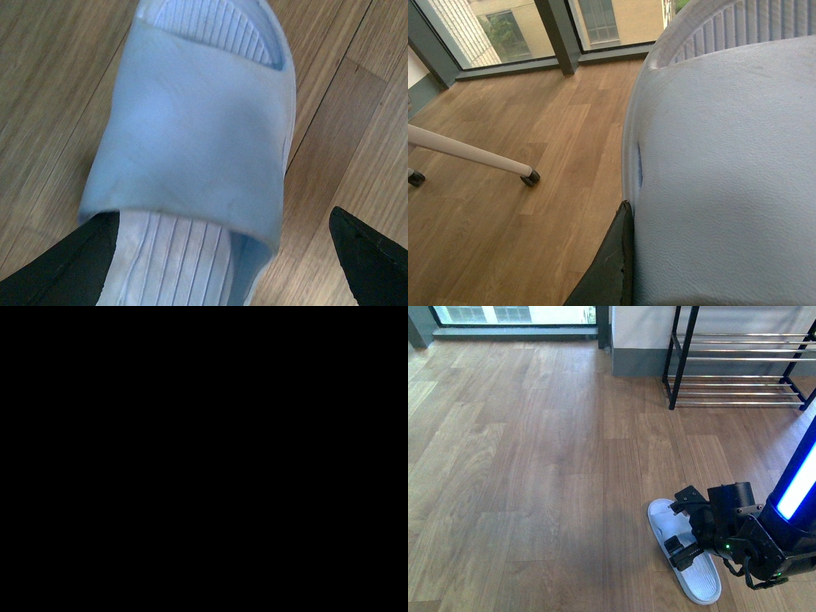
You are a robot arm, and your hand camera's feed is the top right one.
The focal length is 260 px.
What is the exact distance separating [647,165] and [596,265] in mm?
32

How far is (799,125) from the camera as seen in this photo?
2.58 inches

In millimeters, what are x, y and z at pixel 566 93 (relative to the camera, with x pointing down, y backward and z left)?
(-287, -1165, 208)

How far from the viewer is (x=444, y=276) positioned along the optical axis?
2.174 feet

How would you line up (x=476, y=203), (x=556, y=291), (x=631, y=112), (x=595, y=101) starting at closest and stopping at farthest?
(x=631, y=112), (x=556, y=291), (x=476, y=203), (x=595, y=101)

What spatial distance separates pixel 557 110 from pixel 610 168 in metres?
0.449

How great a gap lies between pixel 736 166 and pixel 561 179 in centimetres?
75.3

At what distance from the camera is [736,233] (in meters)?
0.062

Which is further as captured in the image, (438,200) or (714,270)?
(438,200)

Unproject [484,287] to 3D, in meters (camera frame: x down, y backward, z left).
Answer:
(0.317, -0.612, 0.310)

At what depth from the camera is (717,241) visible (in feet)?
0.206

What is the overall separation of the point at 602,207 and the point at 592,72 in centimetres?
80.5

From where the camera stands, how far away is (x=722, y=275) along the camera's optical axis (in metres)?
0.059

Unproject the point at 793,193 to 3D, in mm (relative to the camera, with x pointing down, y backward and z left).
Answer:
(9, -60, -44)

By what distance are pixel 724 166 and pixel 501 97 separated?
4.609ft

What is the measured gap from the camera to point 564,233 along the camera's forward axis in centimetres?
65.7

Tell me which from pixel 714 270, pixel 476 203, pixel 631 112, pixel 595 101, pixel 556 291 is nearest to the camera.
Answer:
pixel 714 270

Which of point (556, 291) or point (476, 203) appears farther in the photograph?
point (476, 203)

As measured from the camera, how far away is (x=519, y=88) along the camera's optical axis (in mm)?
1331

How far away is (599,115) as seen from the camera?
977 millimetres

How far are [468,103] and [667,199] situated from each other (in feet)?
4.968

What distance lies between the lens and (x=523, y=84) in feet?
4.432

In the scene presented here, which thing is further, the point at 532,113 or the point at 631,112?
the point at 532,113
